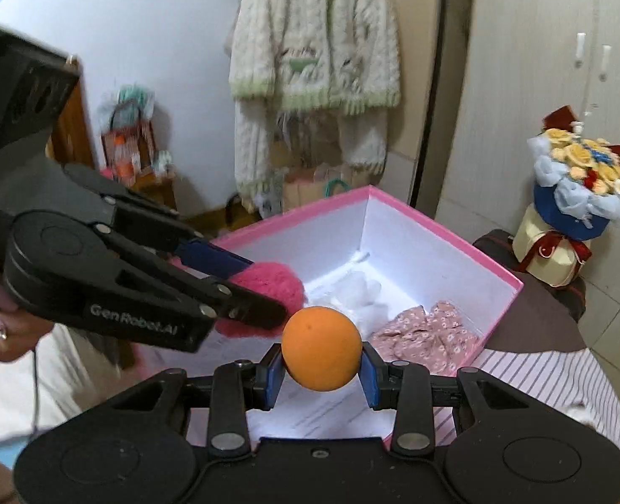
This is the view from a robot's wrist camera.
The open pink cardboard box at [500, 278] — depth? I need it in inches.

9.9 in.

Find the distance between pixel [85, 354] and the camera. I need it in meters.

0.628 m.

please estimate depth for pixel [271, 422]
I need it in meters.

0.239 m.

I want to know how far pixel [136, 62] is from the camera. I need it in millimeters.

984 mm.

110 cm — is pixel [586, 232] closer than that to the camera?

Yes.

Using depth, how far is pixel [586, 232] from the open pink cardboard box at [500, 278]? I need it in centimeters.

43.2 cm.

